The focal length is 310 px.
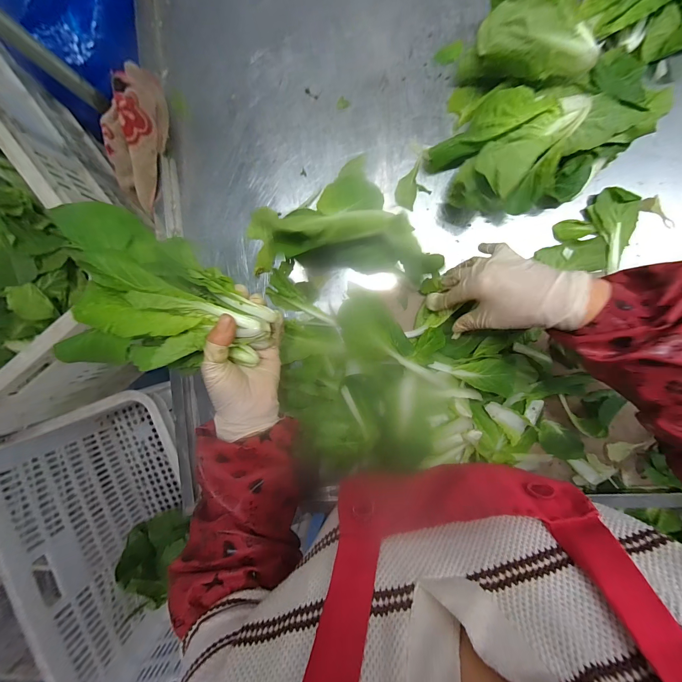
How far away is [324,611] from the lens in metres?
0.198

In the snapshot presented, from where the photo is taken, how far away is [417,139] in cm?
42.2

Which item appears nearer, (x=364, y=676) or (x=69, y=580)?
(x=364, y=676)

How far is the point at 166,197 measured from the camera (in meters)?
0.444

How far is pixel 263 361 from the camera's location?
0.336 meters

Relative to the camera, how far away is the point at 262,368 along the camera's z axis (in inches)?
12.97

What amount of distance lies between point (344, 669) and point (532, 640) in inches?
4.07

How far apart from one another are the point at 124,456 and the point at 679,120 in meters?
1.283

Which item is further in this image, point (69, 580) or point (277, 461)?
point (69, 580)

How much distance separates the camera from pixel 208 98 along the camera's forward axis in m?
0.439

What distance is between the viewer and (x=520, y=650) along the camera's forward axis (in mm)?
160

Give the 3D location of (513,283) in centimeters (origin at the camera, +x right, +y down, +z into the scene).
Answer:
(16.7, -5.6, 29.7)

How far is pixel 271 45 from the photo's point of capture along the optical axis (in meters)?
0.427

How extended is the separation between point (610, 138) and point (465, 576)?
1.610ft

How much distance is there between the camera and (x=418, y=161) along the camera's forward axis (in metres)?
0.421

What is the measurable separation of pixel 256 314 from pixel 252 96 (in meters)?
0.351

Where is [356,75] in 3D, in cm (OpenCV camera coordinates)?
(2.1, -36.7, 42.4)

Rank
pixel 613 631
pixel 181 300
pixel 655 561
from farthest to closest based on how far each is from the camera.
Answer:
pixel 181 300 > pixel 655 561 > pixel 613 631

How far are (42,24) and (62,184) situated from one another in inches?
8.64

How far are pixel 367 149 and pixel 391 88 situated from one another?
3.33 inches

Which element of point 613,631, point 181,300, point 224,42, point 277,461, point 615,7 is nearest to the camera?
point 613,631

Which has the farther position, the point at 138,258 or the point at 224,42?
the point at 224,42

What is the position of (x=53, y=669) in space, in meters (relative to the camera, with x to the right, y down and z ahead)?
(-0.523, 0.598, 0.559)
